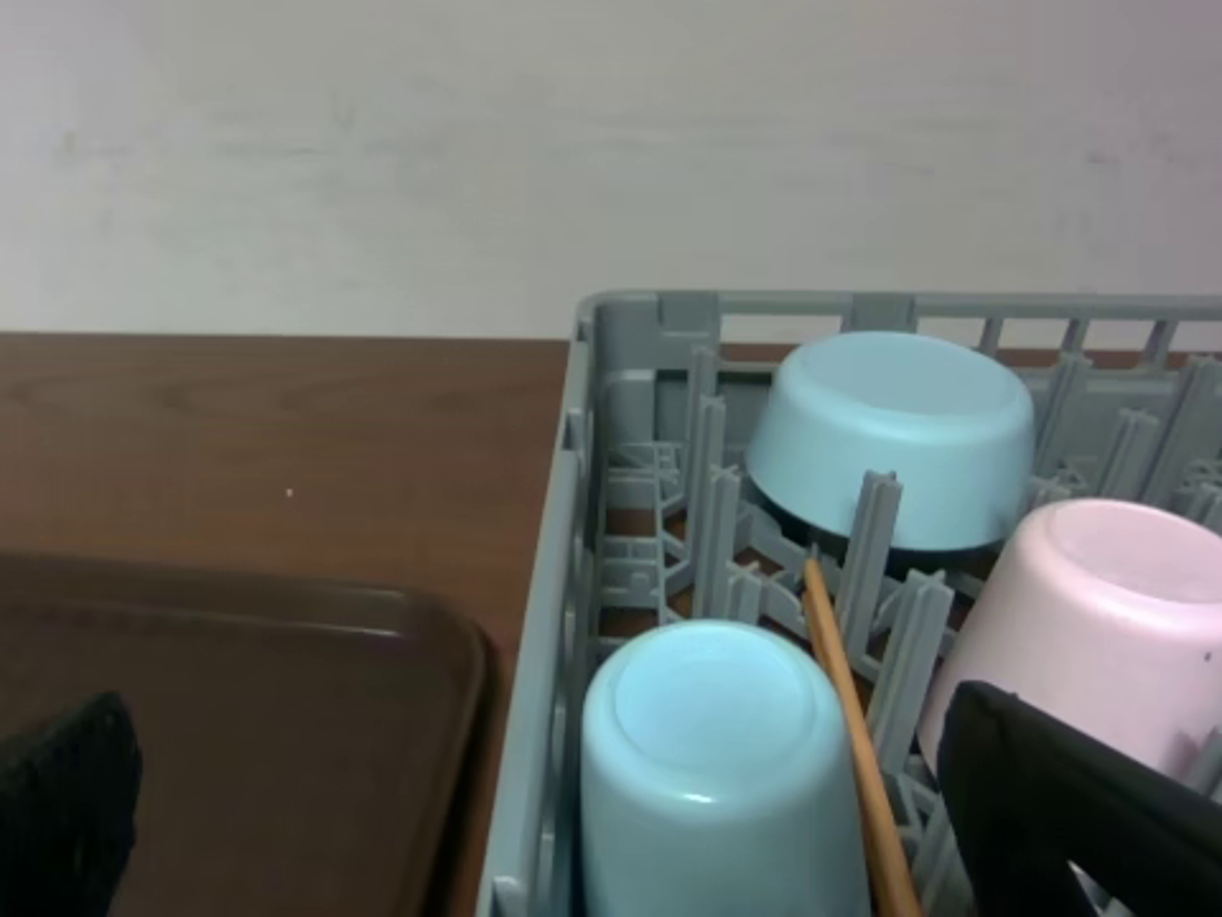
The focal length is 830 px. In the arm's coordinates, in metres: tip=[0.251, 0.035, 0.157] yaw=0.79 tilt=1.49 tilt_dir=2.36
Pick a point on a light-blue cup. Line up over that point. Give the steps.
Light-blue cup: pixel (892, 403)
Going straight down, the gripper lands: below the picture
Gap right in the picture: about 0.136 m
Gap up in the picture: about 0.216 m
Picture right, in the arm's axes = (cos(yaw), sin(yaw)) = (cos(0.79), sin(0.79)) = (0.704, 0.710)
Picture up, in the arm's axes = (-sin(yaw), cos(yaw)) = (-0.710, 0.704)
Move = gap right * picture right + gap up * picture up = 0.136 * (0.704, 0.710) + 0.216 * (-0.710, 0.704) = (-0.058, 0.249) m
Target = tip + move = (0.251, 0.035) + (-0.058, 0.249) = (0.193, 0.284) m
Length of the move = sqrt((-0.058)^2 + 0.249^2) = 0.256 m
Already lined up (within 0.02 m)? 0.256 >= 0.02, so no
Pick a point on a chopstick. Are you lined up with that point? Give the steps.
Chopstick: pixel (887, 854)
Going straight down, the gripper lands: below the picture
Gap right in the picture: about 0.095 m
Gap up in the picture: about 0.082 m
Picture right, in the arm's axes = (cos(yaw), sin(yaw)) = (cos(0.79), sin(0.79)) = (0.704, 0.710)
Picture up, in the arm's axes = (-sin(yaw), cos(yaw)) = (-0.710, 0.704)
Move = gap right * picture right + gap up * picture up = 0.095 * (0.704, 0.710) + 0.082 * (-0.710, 0.704) = (0.009, 0.125) m
Target = tip + move = (0.251, 0.035) + (0.009, 0.125) = (0.260, 0.160) m
Length of the move = sqrt(0.009^2 + 0.125^2) = 0.125 m
Lined up (within 0.02 m)? 0.125 >= 0.02, so no
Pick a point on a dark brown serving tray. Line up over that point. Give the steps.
Dark brown serving tray: pixel (299, 686)
Going straight down, the gripper lands: below the picture
Gap right in the picture: about -0.096 m
Gap up in the picture: about 0.172 m
Picture right, in the arm's axes = (cos(yaw), sin(yaw)) = (cos(0.79), sin(0.79)) = (0.704, 0.710)
Picture up, in the arm's axes = (-sin(yaw), cos(yaw)) = (-0.710, 0.704)
Move = gap right * picture right + gap up * picture up = -0.096 * (0.704, 0.710) + 0.172 * (-0.710, 0.704) = (-0.190, 0.053) m
Target = tip + move = (0.251, 0.035) + (-0.190, 0.053) = (0.061, 0.088) m
Length of the move = sqrt((-0.190)^2 + 0.053^2) = 0.197 m
Already lined up (within 0.02 m)? 0.197 >= 0.02, so no
